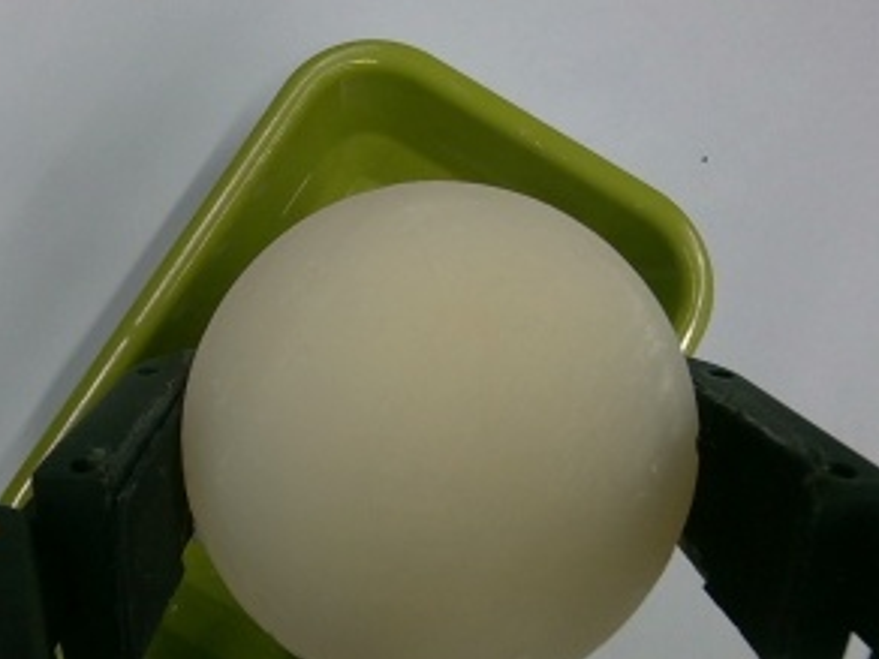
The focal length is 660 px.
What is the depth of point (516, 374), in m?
0.073
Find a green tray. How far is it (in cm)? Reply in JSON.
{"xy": [377, 118], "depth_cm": 14.1}
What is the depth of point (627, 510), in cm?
7.6
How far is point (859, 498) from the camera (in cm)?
6.6
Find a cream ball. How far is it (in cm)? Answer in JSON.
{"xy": [441, 422], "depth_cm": 7.3}
